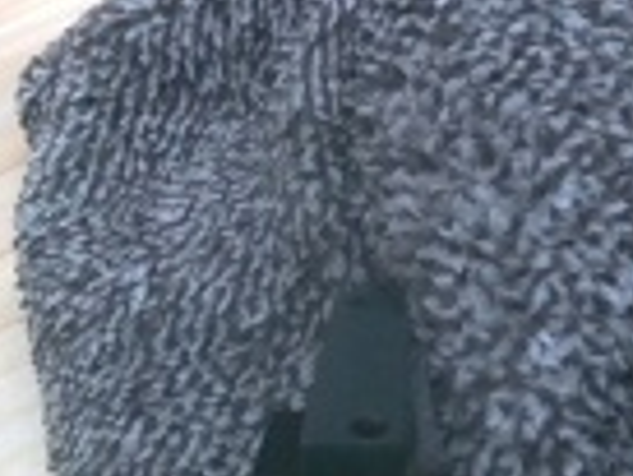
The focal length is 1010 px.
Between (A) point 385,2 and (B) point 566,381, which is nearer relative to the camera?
(B) point 566,381

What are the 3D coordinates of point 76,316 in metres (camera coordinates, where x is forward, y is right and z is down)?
(0.107, -0.025, 0.008)

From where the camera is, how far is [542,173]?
0.274ft

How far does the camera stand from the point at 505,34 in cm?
9.1

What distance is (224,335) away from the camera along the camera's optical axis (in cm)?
10.1

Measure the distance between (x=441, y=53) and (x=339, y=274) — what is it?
0.023m

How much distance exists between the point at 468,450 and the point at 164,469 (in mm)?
34

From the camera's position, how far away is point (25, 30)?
0.162 meters

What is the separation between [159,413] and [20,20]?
0.282ft

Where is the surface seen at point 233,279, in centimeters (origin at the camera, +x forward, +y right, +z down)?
(10.3, -0.8, 0.4)

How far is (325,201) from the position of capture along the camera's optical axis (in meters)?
0.097

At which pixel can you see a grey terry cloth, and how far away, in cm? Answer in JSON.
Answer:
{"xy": [556, 136], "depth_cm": 8.5}

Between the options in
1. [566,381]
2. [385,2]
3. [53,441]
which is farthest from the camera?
[53,441]

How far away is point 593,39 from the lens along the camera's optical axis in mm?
89

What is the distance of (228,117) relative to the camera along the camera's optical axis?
11.5cm

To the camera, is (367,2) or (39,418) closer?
(367,2)

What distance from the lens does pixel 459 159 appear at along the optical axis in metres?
0.087

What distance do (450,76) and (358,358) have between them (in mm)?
28
